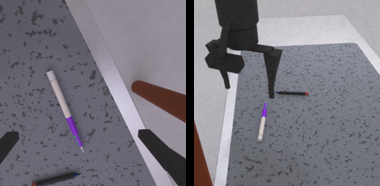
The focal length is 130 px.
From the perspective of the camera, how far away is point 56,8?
16.3cm

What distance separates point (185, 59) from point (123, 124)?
33.66 inches

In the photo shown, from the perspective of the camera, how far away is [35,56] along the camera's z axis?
0.574 ft

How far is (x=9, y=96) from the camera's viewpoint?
18.5cm

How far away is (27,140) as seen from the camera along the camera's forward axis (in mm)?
206

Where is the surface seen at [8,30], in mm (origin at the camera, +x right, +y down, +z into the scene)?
(-118, -88, 163)

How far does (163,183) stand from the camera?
0.830 ft

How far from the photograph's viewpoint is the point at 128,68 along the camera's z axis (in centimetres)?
82.8

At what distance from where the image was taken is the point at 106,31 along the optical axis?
76.0 cm

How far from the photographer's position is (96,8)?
2.378 feet

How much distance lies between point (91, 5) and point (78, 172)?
80.7 centimetres

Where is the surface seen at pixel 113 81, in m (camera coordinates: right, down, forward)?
(0.029, -0.017, 0.196)

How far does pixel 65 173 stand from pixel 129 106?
168 mm

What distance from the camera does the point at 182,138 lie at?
99.3 cm

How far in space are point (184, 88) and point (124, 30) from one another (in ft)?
1.781

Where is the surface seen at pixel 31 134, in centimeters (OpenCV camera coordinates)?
(-10.5, 7.1, 20.4)
